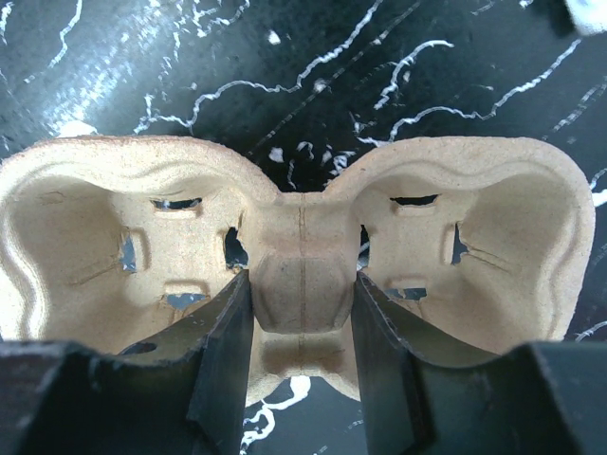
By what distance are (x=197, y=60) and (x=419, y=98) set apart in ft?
0.321

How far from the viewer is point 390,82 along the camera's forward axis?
0.162 metres

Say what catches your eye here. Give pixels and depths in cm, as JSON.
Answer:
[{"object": "pulp cup carrier", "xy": [95, 237], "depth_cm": 14.8}]

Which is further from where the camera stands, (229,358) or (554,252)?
(554,252)

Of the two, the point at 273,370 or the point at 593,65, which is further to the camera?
the point at 593,65

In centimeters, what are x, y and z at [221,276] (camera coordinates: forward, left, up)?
(16.9, 3.9, -2.0)

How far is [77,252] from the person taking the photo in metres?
0.141

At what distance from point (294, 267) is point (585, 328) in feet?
0.642

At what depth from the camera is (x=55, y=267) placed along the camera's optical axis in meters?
0.133

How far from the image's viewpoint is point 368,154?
11.8 centimetres

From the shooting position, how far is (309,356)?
5.57 inches

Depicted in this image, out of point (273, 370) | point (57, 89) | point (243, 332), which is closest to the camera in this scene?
point (243, 332)

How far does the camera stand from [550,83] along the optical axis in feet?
0.535

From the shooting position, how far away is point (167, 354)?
2.83 inches

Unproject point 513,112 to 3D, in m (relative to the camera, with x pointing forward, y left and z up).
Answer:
(0.167, -0.094, 0.054)

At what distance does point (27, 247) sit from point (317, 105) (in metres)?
0.123

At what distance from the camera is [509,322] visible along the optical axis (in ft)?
0.488

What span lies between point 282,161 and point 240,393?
4.06 inches
